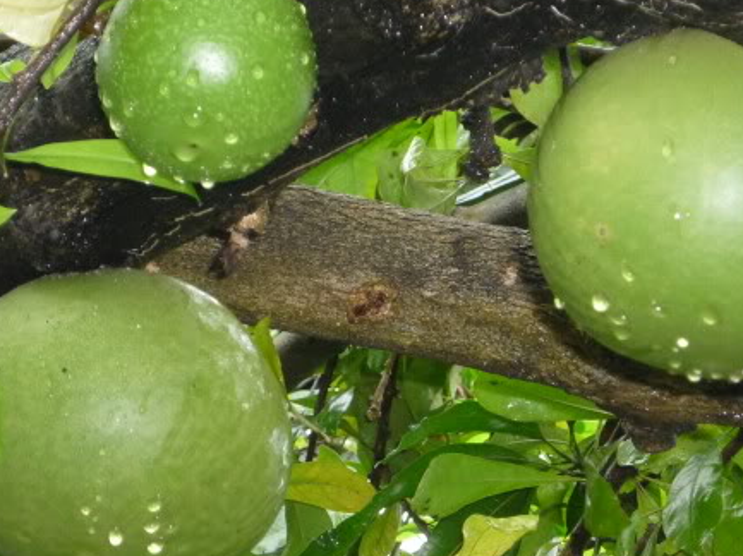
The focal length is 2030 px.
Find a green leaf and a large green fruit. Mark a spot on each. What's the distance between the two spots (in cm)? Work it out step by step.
Green leaf: at (98, 162), depth ~ 86.6 cm
Large green fruit: at (723, 210), depth ~ 78.9 cm
Gap across the image ~ 25.7 cm
Depth gap = 86.6 - 78.9 = 7.7 cm
Total distance = sqrt(gap across the image**2 + depth gap**2) = sqrt(25.7**2 + 7.7**2) = 26.8 cm
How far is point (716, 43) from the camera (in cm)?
80.9
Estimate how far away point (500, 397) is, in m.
1.144
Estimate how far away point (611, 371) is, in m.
1.014
